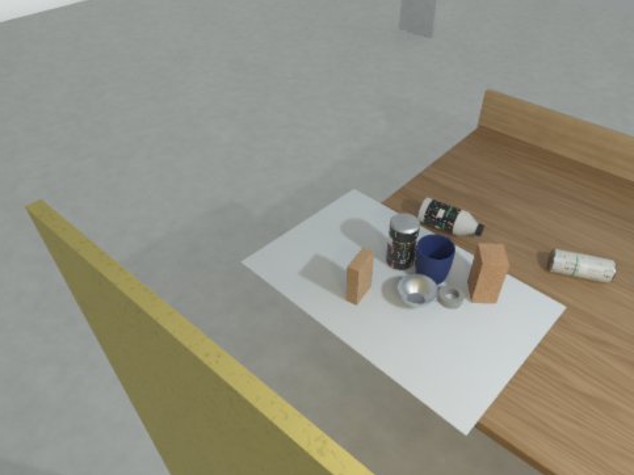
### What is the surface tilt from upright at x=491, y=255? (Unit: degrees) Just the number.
90

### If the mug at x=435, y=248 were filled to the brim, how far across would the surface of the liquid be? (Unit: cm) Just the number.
8

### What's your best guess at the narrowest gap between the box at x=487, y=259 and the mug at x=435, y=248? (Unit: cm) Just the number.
4

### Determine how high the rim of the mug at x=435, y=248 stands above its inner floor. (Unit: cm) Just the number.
8

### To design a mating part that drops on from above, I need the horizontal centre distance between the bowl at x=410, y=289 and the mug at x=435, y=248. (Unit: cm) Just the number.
9

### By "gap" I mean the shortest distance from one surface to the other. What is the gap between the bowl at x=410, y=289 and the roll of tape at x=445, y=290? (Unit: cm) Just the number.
1

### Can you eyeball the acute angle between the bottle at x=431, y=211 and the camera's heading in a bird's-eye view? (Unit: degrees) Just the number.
55

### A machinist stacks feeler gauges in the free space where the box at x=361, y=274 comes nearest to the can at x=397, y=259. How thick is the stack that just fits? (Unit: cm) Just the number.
7

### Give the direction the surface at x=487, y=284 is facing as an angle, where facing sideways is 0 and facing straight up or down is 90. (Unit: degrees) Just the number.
0

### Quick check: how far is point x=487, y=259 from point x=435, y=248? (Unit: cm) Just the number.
15

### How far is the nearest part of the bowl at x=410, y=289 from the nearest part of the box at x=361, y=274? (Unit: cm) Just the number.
6

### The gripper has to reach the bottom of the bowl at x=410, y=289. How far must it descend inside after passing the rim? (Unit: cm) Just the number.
3

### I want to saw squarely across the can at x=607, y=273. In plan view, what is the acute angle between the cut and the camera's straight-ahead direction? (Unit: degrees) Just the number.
19

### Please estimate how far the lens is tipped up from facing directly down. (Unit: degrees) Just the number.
48

